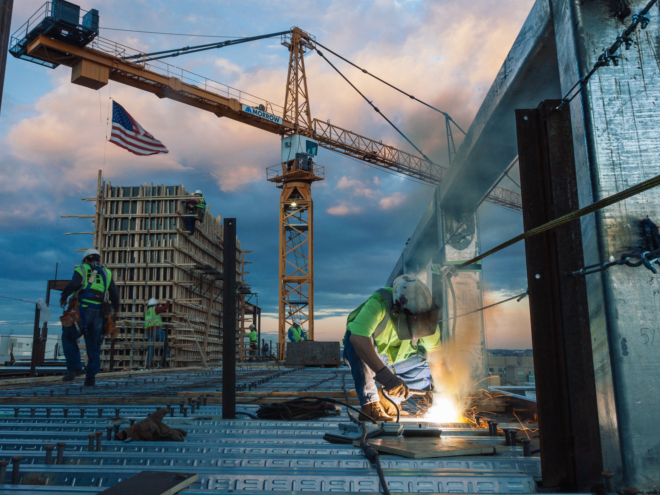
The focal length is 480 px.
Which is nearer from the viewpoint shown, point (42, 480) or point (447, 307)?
point (42, 480)

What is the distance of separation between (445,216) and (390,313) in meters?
2.93

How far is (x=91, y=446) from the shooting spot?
256 cm

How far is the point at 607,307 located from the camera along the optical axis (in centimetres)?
215

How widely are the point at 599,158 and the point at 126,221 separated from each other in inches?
797

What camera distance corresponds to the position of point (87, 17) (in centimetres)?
2033

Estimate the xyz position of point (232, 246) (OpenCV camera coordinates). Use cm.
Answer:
(-68, -1, 340)

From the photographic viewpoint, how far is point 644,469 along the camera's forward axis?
78.8 inches

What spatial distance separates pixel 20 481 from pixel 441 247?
5707 millimetres

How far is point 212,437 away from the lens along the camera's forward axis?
292cm

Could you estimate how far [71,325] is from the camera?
717cm

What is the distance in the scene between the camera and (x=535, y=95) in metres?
3.76

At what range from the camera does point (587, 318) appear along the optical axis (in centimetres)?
212

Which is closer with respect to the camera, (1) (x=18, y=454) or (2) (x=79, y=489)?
(2) (x=79, y=489)

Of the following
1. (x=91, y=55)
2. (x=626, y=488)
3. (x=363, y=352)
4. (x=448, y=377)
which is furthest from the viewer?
(x=91, y=55)

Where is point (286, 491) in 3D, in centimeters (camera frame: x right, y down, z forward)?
(-17, 97, 195)

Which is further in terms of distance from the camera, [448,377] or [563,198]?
[448,377]

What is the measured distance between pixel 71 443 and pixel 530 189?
2.74 meters

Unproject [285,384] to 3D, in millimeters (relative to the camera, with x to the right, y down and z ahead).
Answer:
(-633, 1977, 7022)

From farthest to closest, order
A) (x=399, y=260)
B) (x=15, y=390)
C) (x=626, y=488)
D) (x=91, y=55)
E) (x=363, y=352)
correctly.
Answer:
(x=91, y=55) > (x=399, y=260) > (x=15, y=390) > (x=363, y=352) > (x=626, y=488)

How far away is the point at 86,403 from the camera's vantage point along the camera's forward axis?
4.66 m

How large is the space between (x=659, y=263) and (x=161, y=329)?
18377 mm

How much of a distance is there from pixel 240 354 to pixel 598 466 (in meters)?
25.3
